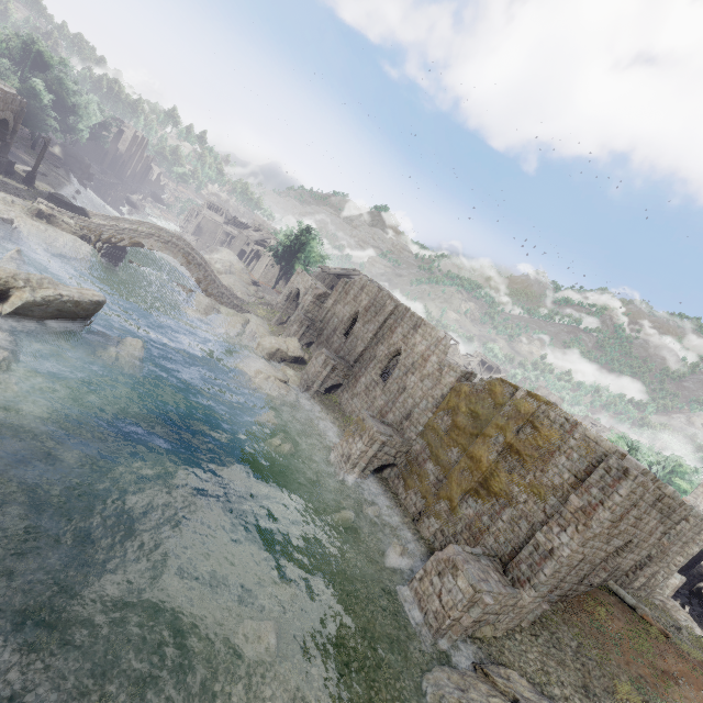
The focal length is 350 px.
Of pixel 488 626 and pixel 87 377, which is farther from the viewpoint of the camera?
pixel 87 377

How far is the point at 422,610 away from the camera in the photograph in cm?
1379

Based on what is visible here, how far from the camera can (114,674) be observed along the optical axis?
814 centimetres

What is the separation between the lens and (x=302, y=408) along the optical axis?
26.7 meters

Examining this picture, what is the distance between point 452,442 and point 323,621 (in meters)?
11.1

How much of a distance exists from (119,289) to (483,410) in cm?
2977

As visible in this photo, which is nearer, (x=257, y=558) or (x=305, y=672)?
(x=305, y=672)

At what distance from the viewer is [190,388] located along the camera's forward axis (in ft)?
72.4

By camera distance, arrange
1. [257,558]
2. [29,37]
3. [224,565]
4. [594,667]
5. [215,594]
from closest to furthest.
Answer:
[215,594] → [224,565] → [257,558] → [594,667] → [29,37]

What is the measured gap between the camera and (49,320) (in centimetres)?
1684

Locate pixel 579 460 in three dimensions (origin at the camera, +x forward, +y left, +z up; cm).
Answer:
(1519, -985, -472)

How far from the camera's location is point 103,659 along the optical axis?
27.2 ft

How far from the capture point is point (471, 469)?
59.8ft

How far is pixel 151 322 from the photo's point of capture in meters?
27.7

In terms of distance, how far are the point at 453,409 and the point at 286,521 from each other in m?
11.1

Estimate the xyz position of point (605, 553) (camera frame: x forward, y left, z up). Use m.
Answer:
(16.16, -11.69, -9.26)

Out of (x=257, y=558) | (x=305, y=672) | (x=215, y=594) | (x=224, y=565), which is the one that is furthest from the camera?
(x=257, y=558)

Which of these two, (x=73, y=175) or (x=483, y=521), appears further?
(x=73, y=175)

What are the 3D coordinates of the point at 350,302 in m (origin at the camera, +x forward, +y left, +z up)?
(35.41, 0.06, 4.92)

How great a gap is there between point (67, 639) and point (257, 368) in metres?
20.1

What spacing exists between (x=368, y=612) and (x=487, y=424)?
413 inches

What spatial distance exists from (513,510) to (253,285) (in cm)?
5060

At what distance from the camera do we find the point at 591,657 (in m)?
14.8
